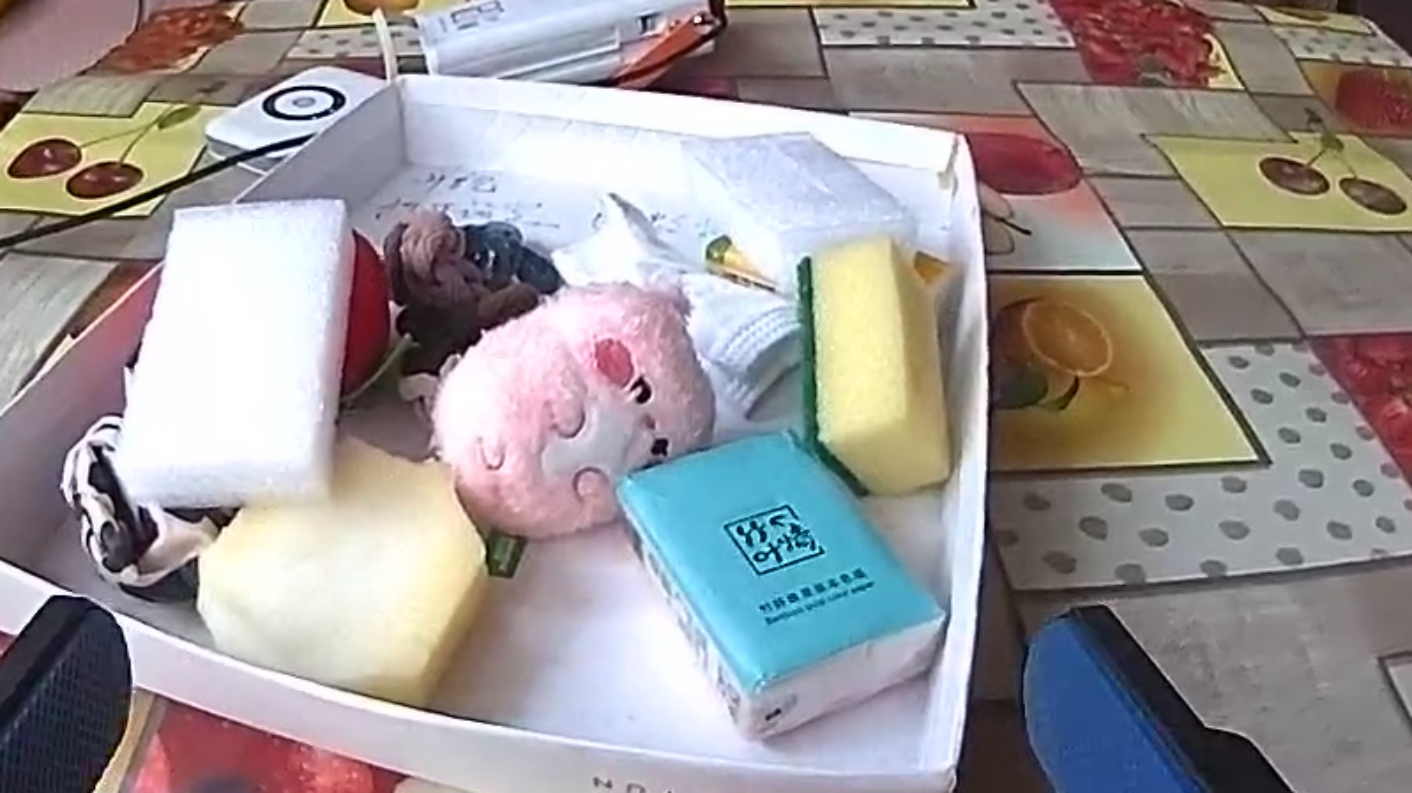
What size is the pink fluffy puff @ (x=573, y=396) along its longest edge?
That's around 6.7 cm.
What size is the yellow sponge @ (x=877, y=419) along its longest edge?
That's around 6.8 cm.
Tell me how far into the scene the yellow sponge @ (x=877, y=419) sits, measured from the camera.
The yellow sponge @ (x=877, y=419) sits about 26.5 cm away.
3 cm of clearance, enough for the pink fluffy puff @ (x=573, y=396)? (yes/no)
no
In terms of distance to the camera, which is greater: the teal tissue pack @ (x=799, y=611) or the white foam block @ (x=239, y=364)?
My answer is the white foam block.
Please compute the straight-line distance between the teal tissue pack @ (x=799, y=611) and the white foam block @ (x=239, y=364).
Straight line: 14.4 cm.
